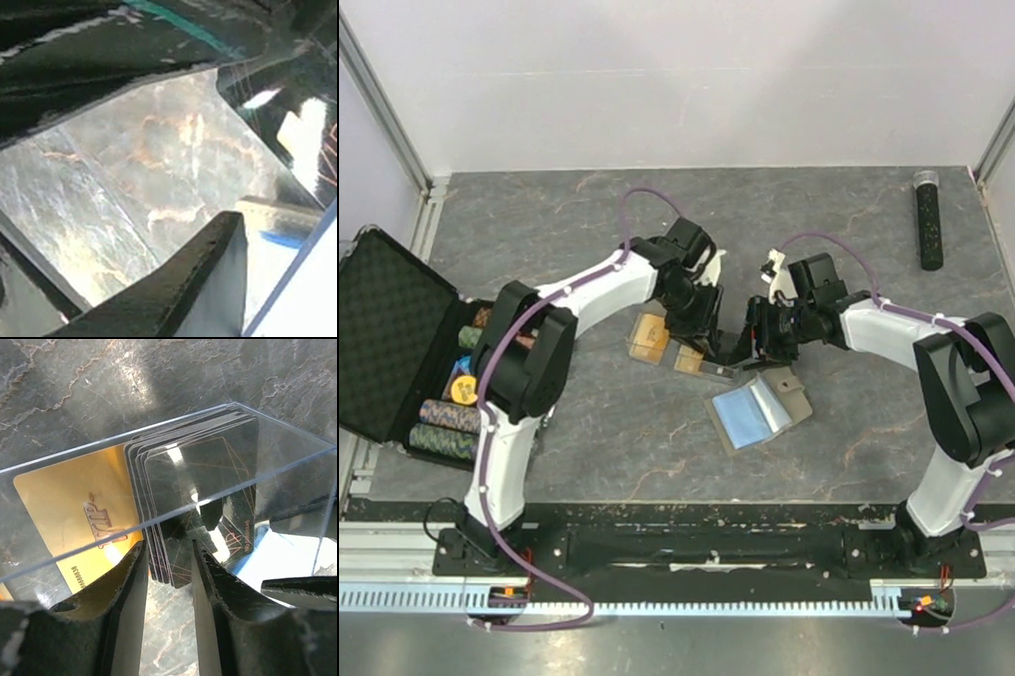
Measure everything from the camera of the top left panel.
Prompt: How far from the camera would you say the surface at x=189, y=25 is?
Response: ~13.8 cm

Prompt: Report the point-to-point distance between the surface at x=153, y=251 and the surface at x=243, y=248.
Response: ~18.2 cm

Prompt: Measure the surface at x=246, y=13 to the surface at x=5, y=286, straight line.
Response: ~38.6 cm

Prompt: The surface at x=243, y=248 further away than the surface at x=166, y=116?
Response: no

Prompt: Which is the more distant of the surface at x=153, y=251 and the surface at x=5, y=286?
Response: the surface at x=5, y=286

Prompt: The surface at x=108, y=288 vs the surface at x=246, y=13, which is nearer the lens?
Response: the surface at x=246, y=13

